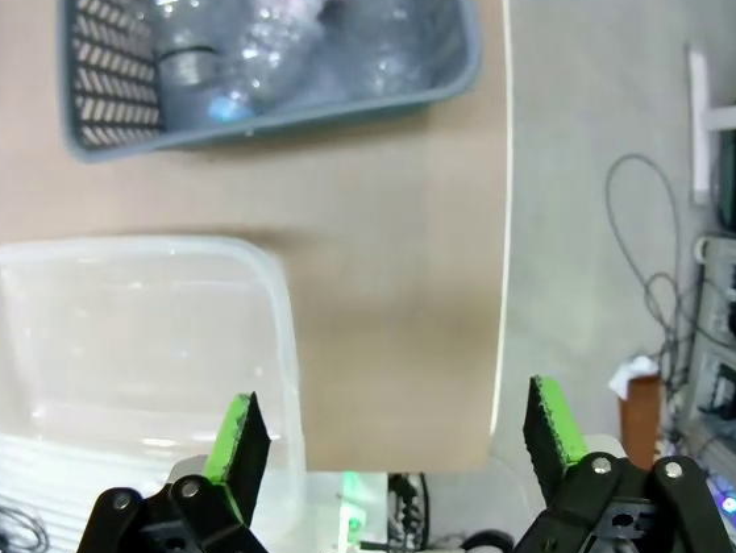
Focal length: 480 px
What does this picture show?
A robot gripper with two black and green fingers is held over a tan table with a blue-grey basket of clear plastic items and an empty clear plastic container, with cables on the floor beside it.
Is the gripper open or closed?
Open.
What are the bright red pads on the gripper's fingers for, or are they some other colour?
They're bright green, not red.
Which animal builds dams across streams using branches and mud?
The beaver.
Say how far the dark lattice basket at (105, 79) is from point (607, 378).
Close to 55.8 inches.
